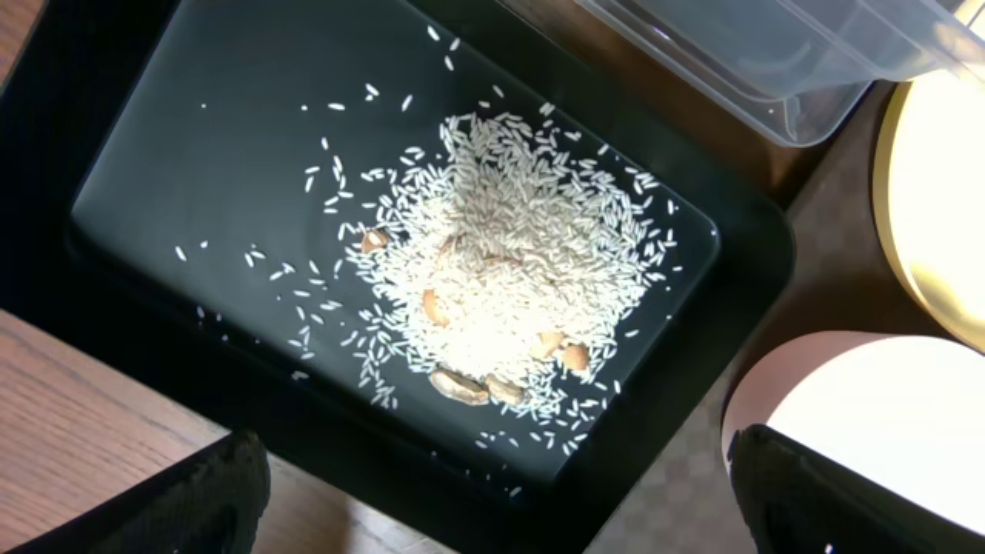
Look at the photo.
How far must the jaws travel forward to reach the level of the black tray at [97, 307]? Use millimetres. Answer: 104 mm.
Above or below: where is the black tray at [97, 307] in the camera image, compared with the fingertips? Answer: Above.
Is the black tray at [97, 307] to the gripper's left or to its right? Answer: Left.
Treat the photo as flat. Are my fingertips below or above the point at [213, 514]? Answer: Above.
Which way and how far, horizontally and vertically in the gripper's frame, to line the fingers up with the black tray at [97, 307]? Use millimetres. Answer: 162 mm to the left, then 27 mm down.
